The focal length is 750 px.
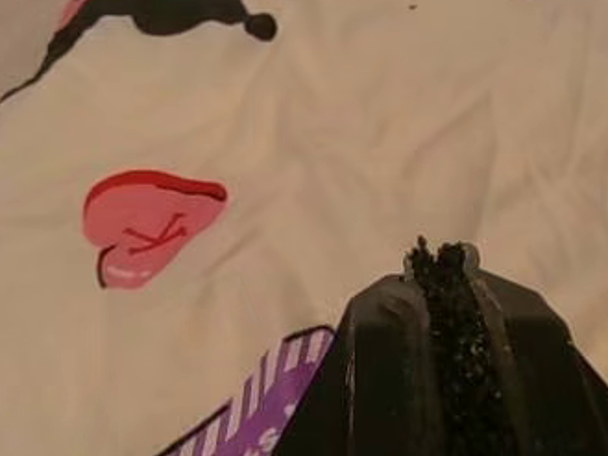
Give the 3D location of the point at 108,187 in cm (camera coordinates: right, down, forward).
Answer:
(-9.2, -1.9, 35.9)

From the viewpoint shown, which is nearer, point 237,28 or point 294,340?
point 294,340

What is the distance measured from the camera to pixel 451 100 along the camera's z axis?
35.5 centimetres

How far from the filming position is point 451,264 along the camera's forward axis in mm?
95

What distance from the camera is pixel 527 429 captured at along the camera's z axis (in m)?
0.066

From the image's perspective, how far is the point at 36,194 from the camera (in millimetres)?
365

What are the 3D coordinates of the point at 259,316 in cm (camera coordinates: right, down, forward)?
(-1.7, 3.5, 29.6)

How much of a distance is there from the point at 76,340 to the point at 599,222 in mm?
217

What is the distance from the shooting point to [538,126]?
1.106ft

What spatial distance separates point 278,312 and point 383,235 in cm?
5.5

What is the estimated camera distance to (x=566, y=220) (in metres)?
0.304

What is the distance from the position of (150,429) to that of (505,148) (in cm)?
19.0

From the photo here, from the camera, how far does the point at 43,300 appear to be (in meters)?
0.321

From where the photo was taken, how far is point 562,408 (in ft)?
0.224

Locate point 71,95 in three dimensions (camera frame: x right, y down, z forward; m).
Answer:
(-0.125, -0.072, 0.414)

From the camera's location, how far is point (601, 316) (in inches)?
10.89

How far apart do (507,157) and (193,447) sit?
0.180 metres

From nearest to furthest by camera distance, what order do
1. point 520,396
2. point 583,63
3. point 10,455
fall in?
point 520,396
point 10,455
point 583,63

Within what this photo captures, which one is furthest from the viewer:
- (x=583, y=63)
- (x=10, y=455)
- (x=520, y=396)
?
(x=583, y=63)

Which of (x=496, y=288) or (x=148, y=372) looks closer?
(x=496, y=288)

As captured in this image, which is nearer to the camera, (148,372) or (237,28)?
(148,372)

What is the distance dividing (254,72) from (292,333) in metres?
0.162

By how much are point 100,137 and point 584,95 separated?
0.238 m
